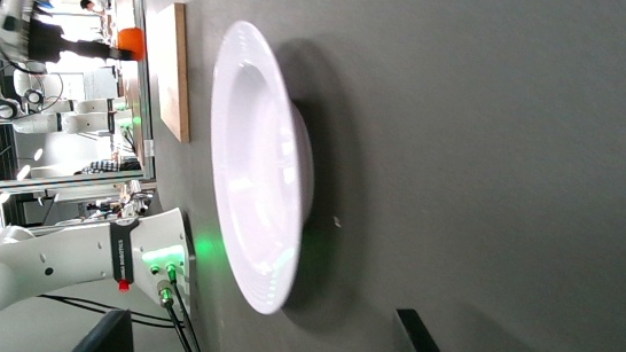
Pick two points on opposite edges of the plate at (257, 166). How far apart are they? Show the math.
Real size: about 19.0 cm
Edge pixels: (251, 23), (275, 312)
Apparent size = sqrt((275 - 251)^2 + (312 - 23)^2) = 290 px
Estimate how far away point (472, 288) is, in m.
0.174
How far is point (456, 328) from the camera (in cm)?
18.4
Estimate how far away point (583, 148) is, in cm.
12.9
